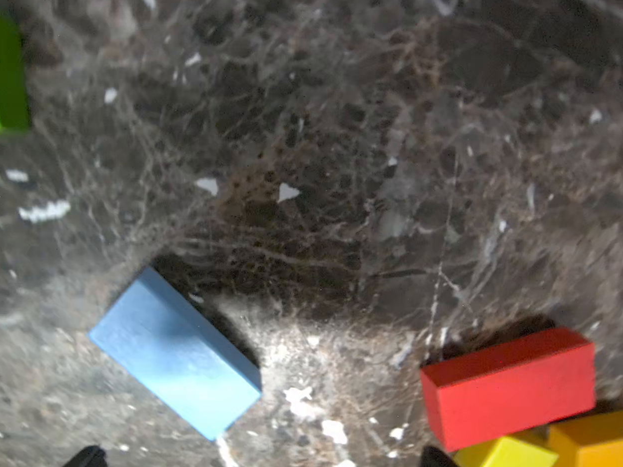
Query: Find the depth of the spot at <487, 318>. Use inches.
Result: 5.9 in from the camera.
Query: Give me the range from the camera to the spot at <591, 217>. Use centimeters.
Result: It's roughly 14.9 cm from the lens.
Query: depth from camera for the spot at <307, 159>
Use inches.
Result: About 4.8 in from the camera.
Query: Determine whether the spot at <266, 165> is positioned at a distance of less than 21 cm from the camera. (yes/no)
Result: Yes
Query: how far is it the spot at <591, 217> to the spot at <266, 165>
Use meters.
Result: Just about 0.126 m.
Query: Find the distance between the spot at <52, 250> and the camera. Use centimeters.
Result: Depth: 10.9 cm.
